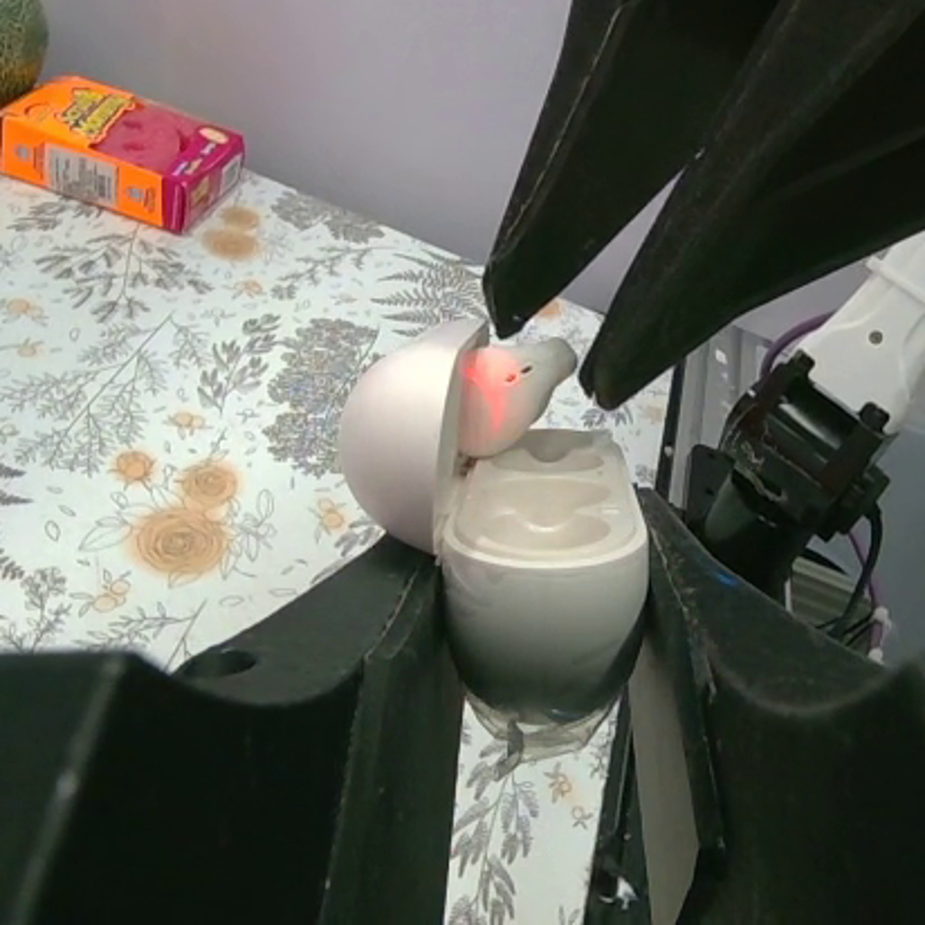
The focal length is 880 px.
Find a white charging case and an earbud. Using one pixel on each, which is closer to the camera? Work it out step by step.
White charging case: pixel (533, 530), depth ≈ 10.0 cm
Earbud: pixel (513, 380), depth ≈ 12.7 cm
Compare the depths: 10.0 < 12.7
Closer to the camera: white charging case
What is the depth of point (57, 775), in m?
0.03
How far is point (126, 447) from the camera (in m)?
0.47
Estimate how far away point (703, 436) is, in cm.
65.3
